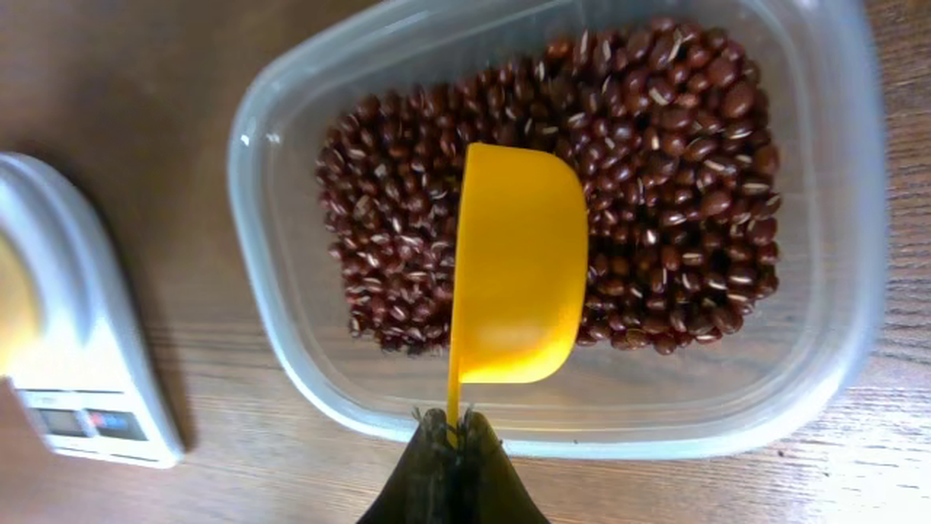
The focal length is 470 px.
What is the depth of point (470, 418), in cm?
8.6
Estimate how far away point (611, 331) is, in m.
0.143
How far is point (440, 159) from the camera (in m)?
0.146
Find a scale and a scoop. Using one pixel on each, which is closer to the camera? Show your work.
Scale: at (79, 370), depth ≈ 31.5 cm
Scoop: at (521, 245), depth ≈ 10.2 cm
Comparison: 10.2 < 31.5
Closer to the camera: scoop
